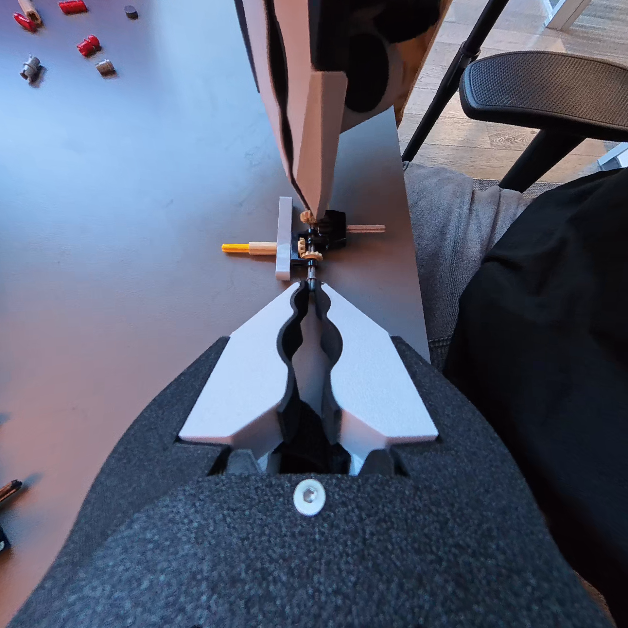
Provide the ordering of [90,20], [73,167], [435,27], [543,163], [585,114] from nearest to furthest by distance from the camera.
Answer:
1. [73,167]
2. [90,20]
3. [585,114]
4. [543,163]
5. [435,27]

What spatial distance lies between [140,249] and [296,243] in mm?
88

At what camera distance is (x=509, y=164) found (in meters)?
1.166

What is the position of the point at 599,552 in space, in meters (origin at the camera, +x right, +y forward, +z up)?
(0.166, 0.153, -0.138)

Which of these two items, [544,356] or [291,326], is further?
[544,356]

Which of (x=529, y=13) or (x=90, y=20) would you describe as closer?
(x=90, y=20)

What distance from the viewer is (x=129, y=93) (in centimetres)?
17.4

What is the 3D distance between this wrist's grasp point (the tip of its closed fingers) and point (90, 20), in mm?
249

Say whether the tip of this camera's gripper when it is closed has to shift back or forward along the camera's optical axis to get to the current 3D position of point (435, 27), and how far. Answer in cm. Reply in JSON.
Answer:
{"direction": "forward", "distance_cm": 37.5}

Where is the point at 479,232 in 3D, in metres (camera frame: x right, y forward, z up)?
(0.207, 0.329, 0.102)

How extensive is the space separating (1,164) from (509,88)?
0.444 m

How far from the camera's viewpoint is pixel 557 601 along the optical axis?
0.041 m

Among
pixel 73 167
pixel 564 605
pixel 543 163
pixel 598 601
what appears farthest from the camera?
pixel 543 163

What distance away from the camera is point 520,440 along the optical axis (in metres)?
0.191

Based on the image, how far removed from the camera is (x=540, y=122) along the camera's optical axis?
11.26 inches

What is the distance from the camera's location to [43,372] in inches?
5.04

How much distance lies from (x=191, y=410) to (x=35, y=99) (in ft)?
0.764

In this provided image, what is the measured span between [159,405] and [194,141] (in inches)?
6.80

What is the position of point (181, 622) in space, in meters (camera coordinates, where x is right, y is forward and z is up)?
(-0.019, 0.037, -0.043)

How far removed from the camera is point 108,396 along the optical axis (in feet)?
0.422

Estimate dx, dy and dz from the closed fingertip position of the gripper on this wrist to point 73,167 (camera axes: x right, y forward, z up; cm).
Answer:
(-14.3, 0.3, 7.2)

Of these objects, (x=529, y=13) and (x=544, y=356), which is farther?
(x=529, y=13)

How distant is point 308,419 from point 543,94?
0.411 meters

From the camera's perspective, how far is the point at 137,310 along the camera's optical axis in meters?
0.140

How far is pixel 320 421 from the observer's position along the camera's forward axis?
137 millimetres

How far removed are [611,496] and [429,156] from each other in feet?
4.256

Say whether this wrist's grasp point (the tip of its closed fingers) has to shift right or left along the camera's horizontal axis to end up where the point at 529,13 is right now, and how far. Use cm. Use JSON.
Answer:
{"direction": "right", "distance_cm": 117.4}
